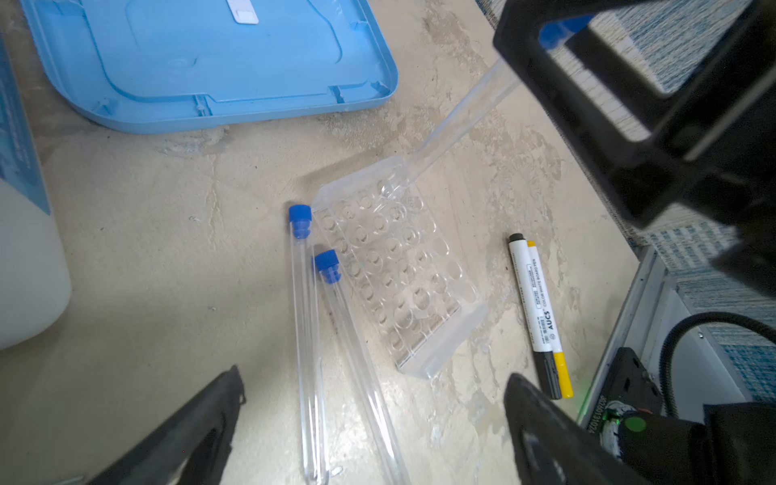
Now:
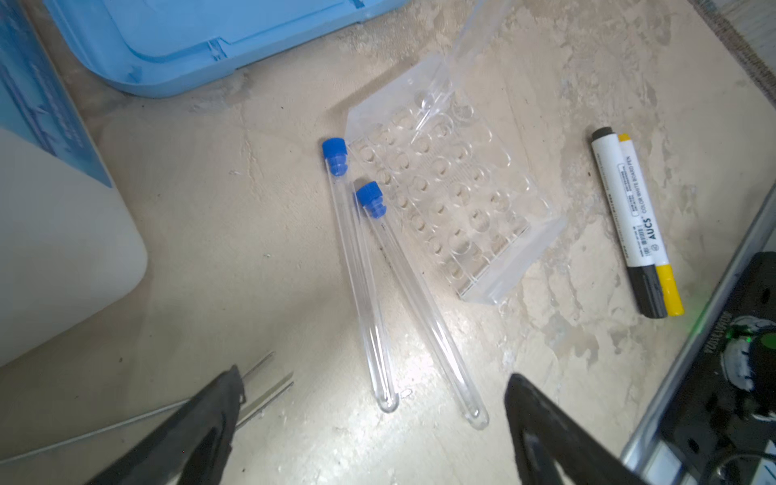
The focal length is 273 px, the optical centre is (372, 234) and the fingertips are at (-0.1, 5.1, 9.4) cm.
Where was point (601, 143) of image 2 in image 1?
[515, 245]
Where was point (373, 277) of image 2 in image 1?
[319, 342]
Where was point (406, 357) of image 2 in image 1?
[341, 429]
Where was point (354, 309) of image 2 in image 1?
[296, 375]
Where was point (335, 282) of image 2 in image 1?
[280, 344]
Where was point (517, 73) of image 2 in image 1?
[458, 179]
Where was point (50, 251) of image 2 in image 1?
out of view
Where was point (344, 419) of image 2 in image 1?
out of view
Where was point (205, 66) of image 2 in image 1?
[187, 118]
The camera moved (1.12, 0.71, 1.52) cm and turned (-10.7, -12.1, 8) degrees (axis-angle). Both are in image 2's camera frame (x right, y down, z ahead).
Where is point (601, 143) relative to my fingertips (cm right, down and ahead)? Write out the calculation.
In image 1: (515, 245)
Lens distortion: small, but non-square pixels can throw off triangulation
Depth ≈ 22.1 cm
Right of the camera ≈ 18.7 cm
Down from the camera ≈ -6.9 cm
Offset = (right, down, depth) − fingertips = (18.7, -6.9, 22.1) − (-0.1, 5.1, 9.4) = (18.8, -12.0, 12.7) cm
Between the fingers? no
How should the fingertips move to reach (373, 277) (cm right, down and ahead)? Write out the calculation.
In image 1: (319, 342)
Lens distortion: small, but non-square pixels can throw off triangulation
Depth ≈ 17.9 cm
Right of the camera = (x − centre x) × depth / focal length = (373 − 372) × 17.9 / 273 = 0.1 cm
Down from the camera = (y − centre y) × depth / focal length = (277 − 234) × 17.9 / 273 = 2.8 cm
Offset = (right, down, depth) − fingertips = (0.1, 2.8, 17.9) − (-0.1, 5.1, 9.4) = (0.2, -2.3, 8.5) cm
Between the fingers? no
